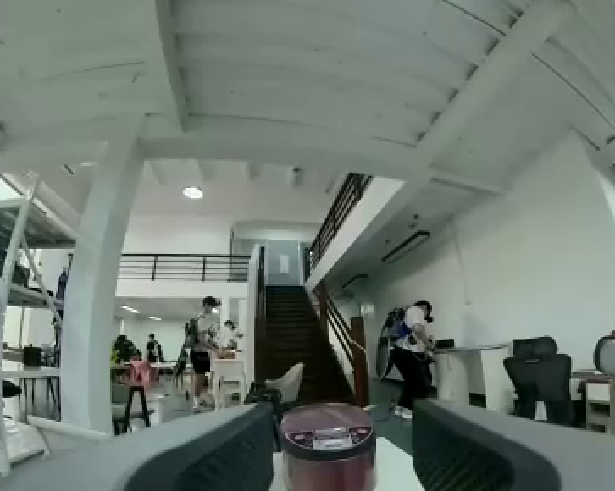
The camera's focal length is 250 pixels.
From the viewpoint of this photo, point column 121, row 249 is 1568 millimeters away.
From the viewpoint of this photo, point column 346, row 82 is 1630 millimeters away.
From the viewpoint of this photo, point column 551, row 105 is 1453 millimeters away.
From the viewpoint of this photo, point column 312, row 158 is 2018 millimeters away.
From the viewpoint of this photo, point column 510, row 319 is 2162 millimeters away.
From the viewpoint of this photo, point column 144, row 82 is 1525 millimeters away.
